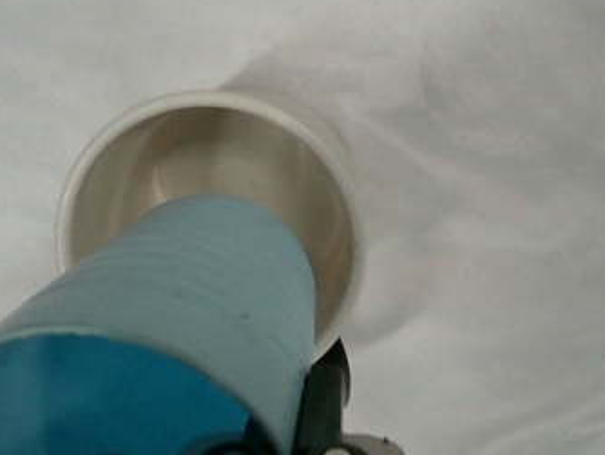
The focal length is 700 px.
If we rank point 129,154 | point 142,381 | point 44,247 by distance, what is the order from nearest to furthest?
point 142,381 → point 129,154 → point 44,247

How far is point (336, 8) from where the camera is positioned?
27.3 centimetres

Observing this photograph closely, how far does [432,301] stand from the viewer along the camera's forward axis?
0.988ft

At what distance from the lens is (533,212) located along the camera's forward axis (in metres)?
0.290

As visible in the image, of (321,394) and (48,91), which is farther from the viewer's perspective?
(48,91)

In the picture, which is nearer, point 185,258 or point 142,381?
point 185,258

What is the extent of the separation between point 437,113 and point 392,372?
11.4 centimetres

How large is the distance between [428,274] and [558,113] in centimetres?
8.6

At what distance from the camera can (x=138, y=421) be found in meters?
0.199

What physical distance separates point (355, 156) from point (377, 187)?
16mm

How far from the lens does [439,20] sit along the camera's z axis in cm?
27.3

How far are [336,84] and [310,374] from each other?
151 mm

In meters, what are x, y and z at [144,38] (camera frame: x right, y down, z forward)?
(-0.063, -0.075, 0.279)

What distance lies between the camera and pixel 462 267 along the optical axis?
0.297m

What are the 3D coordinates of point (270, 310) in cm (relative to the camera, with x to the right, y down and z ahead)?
(-0.7, 1.8, 15.8)

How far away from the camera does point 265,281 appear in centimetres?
16.7

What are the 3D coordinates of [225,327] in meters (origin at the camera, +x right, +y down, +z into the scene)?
(-0.015, 0.019, 0.139)

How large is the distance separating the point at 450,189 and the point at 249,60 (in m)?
0.098

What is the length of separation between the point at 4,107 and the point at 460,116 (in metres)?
0.185

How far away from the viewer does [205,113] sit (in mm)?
282

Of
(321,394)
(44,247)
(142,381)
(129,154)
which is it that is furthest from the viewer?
(44,247)

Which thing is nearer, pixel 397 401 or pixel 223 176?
pixel 223 176

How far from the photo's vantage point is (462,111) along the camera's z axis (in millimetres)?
281
